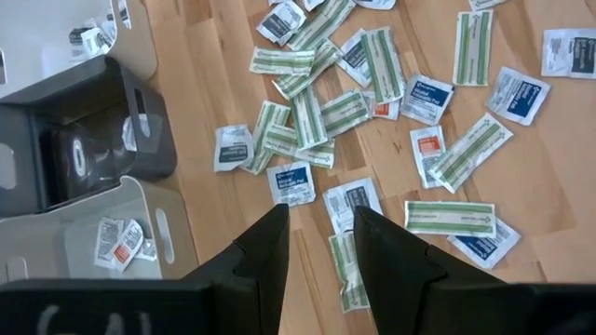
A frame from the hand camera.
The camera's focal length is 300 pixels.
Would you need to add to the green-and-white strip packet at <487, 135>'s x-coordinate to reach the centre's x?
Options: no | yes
no
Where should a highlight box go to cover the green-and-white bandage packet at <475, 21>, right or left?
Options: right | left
right
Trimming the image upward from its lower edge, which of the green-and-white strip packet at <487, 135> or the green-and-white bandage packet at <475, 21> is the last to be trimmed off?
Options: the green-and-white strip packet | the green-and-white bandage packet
the green-and-white bandage packet
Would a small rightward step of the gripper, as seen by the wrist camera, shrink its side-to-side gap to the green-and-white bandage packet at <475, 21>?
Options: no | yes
yes
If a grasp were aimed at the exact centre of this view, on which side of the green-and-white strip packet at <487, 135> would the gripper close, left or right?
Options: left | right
left
